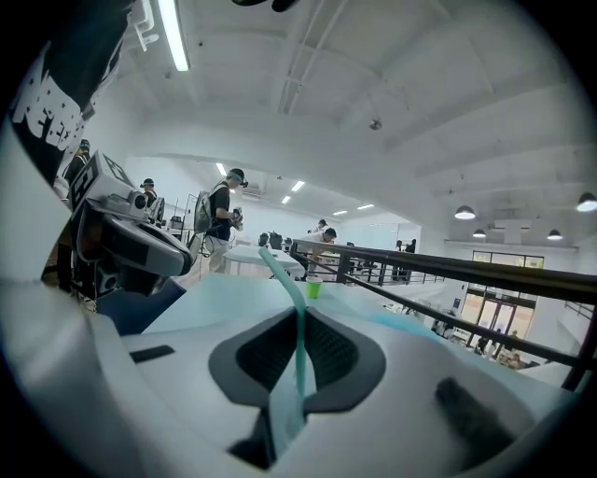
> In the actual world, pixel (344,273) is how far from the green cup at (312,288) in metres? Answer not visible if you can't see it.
0.61
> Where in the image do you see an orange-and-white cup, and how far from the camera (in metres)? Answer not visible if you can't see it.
not visible
